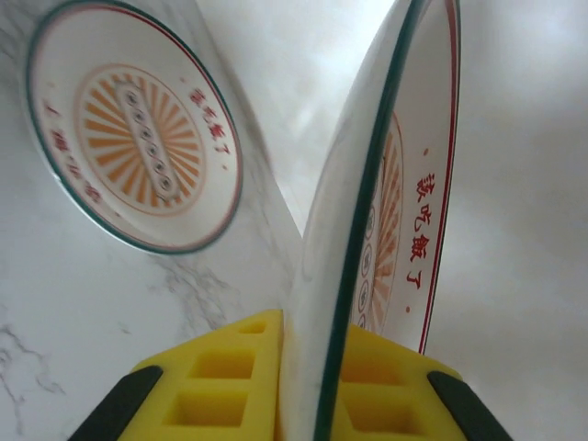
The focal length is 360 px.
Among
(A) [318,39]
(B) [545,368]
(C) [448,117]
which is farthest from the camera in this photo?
(B) [545,368]

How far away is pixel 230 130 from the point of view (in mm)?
368

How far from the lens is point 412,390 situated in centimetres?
5.9

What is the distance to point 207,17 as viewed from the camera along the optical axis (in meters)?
0.40

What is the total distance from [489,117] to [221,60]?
0.974 feet

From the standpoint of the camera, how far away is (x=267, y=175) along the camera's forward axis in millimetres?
461

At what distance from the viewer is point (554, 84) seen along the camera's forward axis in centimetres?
32.3

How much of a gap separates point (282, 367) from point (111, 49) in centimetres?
29.3

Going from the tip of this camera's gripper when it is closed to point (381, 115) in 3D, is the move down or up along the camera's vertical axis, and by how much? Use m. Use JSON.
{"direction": "up", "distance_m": 0.047}

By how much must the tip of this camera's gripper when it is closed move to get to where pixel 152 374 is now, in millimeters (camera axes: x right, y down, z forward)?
(-25, -3, -33)

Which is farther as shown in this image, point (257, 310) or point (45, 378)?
point (257, 310)

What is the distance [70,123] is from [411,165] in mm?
215

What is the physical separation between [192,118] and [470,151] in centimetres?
28.5

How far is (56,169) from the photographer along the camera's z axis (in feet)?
0.67

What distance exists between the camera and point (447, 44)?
140mm

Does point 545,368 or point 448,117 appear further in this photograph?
point 545,368

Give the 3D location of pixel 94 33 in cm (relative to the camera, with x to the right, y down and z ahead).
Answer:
(-14.3, -13.4, 25.7)

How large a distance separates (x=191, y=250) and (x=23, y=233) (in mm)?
110

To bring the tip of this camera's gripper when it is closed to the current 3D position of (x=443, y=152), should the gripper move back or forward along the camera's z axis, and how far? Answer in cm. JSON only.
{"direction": "forward", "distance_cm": 9.0}

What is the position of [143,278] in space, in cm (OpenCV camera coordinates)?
(-11.2, 4.5, 26.9)

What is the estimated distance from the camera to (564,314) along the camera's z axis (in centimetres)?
43.2

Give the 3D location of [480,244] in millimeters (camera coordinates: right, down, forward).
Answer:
(223, 31, 425)

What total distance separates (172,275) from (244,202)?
13.6cm

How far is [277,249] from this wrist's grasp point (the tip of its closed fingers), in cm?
35.1

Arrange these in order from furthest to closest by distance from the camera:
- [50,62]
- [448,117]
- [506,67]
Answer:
[506,67], [50,62], [448,117]

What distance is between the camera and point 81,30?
246mm

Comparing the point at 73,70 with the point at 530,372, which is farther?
the point at 530,372
